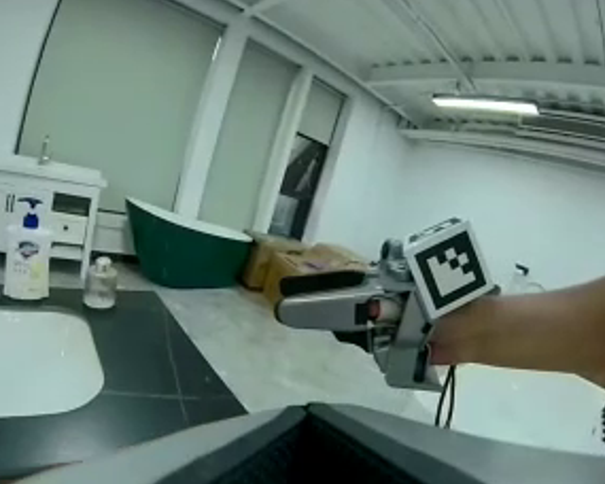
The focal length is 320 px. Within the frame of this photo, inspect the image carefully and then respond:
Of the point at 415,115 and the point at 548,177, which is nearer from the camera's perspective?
the point at 548,177

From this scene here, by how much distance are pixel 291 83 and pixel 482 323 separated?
13.126ft

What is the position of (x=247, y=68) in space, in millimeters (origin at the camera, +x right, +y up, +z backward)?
(-603, 1935, -3307)

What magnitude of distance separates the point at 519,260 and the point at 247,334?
356.8 centimetres

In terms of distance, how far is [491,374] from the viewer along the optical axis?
1508mm

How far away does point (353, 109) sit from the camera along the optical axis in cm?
427.0

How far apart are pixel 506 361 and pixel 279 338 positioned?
2.292 meters

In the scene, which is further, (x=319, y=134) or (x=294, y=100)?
(x=319, y=134)

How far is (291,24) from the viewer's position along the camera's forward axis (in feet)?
10.252

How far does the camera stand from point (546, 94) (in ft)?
9.272

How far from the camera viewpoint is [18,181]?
6.000 ft

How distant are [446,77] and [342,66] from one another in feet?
4.224

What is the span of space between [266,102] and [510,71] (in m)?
2.600

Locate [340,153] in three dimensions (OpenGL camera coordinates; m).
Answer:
(0.531, 1.224, -4.350)

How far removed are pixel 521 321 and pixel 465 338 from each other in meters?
0.056

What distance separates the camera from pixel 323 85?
13.252 feet

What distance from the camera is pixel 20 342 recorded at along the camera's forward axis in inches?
16.33

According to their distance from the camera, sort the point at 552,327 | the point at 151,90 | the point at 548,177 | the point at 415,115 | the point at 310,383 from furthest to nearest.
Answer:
the point at 415,115 → the point at 548,177 → the point at 151,90 → the point at 310,383 → the point at 552,327

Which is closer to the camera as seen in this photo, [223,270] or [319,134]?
[223,270]

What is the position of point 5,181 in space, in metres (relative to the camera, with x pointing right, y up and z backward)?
(-2.110, 0.454, -1.765)

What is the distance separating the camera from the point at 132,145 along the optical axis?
2828mm

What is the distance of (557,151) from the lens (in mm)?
3195

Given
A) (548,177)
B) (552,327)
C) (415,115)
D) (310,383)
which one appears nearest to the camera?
(552,327)
